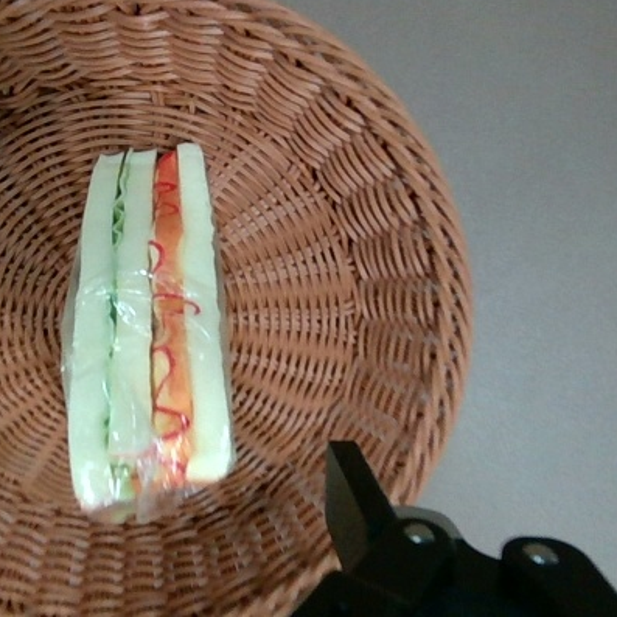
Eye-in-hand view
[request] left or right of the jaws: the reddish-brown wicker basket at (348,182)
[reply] right
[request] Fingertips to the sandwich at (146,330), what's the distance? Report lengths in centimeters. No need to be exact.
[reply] 5 centimeters
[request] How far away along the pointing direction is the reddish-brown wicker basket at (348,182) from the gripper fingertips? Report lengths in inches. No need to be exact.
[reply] 4 inches
